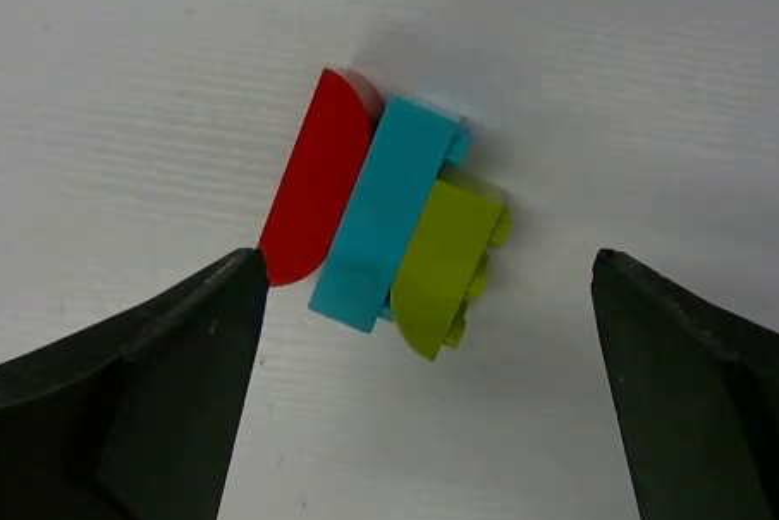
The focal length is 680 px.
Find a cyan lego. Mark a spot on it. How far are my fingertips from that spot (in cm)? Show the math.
Where the fingertips would meet: pixel (425, 264), depth ≈ 14.9 cm
Cyan lego: pixel (418, 138), depth ≈ 17.6 cm
Forward = object depth - fingertip depth = 17.6 - 14.9 = 2.7 cm
Right of the fingertips ≈ -0.2 cm
Down from the fingertips ≈ -2.9 cm
Straight-line distance = √(forward² + right² + down²) = √(2.7² + (-0.2)² + (-2.9)²) = 4.0 cm
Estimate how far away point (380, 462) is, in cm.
22.3
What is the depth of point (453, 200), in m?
0.178
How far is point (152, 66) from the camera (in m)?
0.211
